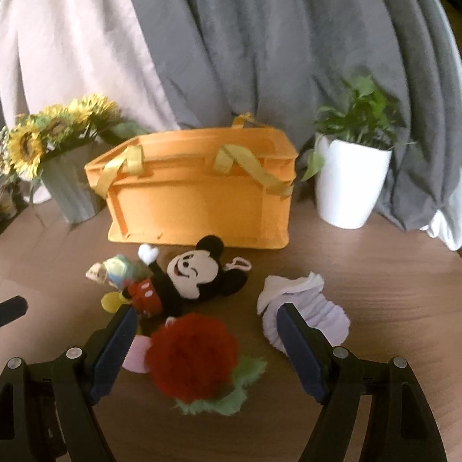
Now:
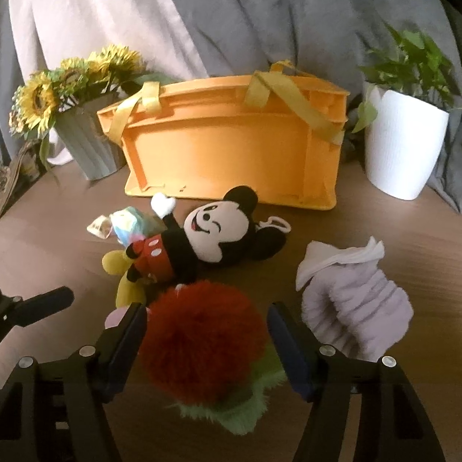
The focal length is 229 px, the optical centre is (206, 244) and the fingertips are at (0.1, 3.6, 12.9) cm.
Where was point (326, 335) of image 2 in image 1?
[281, 346]
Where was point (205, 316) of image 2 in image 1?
[197, 337]
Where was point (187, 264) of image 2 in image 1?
[173, 302]
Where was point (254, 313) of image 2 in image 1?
[230, 333]
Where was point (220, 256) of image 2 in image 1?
[198, 294]
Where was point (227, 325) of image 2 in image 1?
[213, 342]
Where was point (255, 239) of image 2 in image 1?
[223, 279]
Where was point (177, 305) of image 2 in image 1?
[174, 331]
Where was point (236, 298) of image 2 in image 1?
[217, 323]
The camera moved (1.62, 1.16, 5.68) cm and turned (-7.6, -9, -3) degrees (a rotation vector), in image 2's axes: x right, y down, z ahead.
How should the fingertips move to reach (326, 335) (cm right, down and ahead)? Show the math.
Same point in image 1: (281, 346)
Lens distortion: too large to triangulate
Depth ~ 13.2 cm
Right of the camera ~ 8.2 cm
Down from the camera ~ 6.2 cm
Offset = (right, down, depth) - fingertips = (8.2, 6.2, 13.2) - (0.1, 3.6, 12.9) = (8.1, 2.6, 0.3) cm
Would closing now pinch that exact spot? no
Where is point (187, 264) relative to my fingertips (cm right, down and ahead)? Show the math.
Same point in image 1: (173, 302)
Lens distortion: too large to triangulate
Depth ~ 18.6 cm
Right of the camera = (x - centre x) * depth / focal length = (187 - 206) * 18.6 / 229 = -1.5 cm
Down from the camera = (y - centre y) * depth / focal length = (264 - 244) * 18.6 / 229 = 1.6 cm
Offset = (right, down, depth) - fingertips = (-1.5, 1.6, 18.6) - (0.1, 3.6, 12.9) = (-1.6, -2.0, 5.7) cm
Would closing now pinch that exact spot? no
